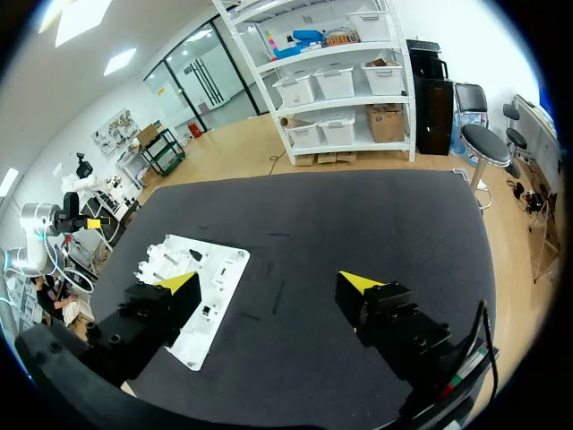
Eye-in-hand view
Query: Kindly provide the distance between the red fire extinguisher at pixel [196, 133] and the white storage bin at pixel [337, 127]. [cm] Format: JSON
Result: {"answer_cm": 323.0}
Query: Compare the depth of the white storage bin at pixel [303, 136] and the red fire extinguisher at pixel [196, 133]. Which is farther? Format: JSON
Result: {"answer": "red fire extinguisher"}
